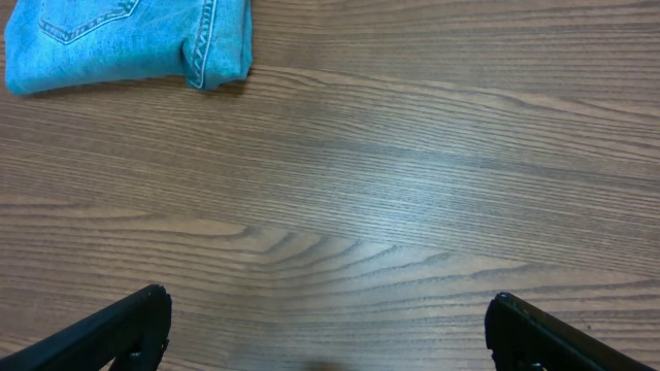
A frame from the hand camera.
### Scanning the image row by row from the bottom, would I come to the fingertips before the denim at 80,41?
Yes.

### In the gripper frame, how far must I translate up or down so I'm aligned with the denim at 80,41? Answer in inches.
You'd move 2.3 inches up.

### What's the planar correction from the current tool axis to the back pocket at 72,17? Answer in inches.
Move 8.9 inches left and 3.1 inches up.

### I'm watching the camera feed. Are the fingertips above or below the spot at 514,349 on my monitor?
In the photo, the fingertips are above the spot at 514,349.

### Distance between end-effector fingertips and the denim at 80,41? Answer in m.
approx 0.324 meters

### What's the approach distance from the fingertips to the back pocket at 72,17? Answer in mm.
Estimated 254 millimeters.

